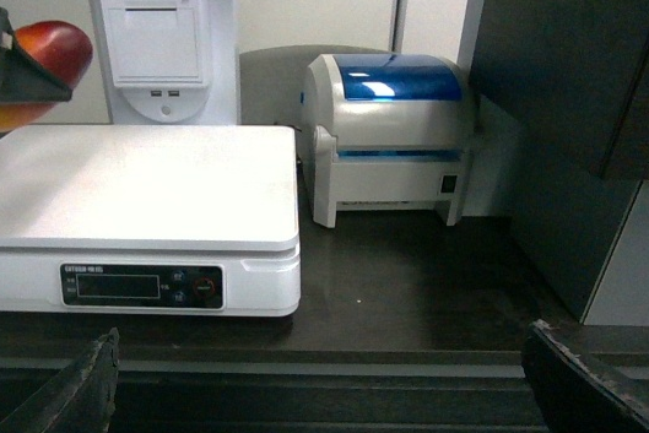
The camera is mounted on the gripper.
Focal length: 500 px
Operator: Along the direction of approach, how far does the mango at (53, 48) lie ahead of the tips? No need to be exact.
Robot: roughly 27 centimetres
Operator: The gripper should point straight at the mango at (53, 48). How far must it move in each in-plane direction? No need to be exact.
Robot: left by 16 centimetres, then up by 1 centimetre
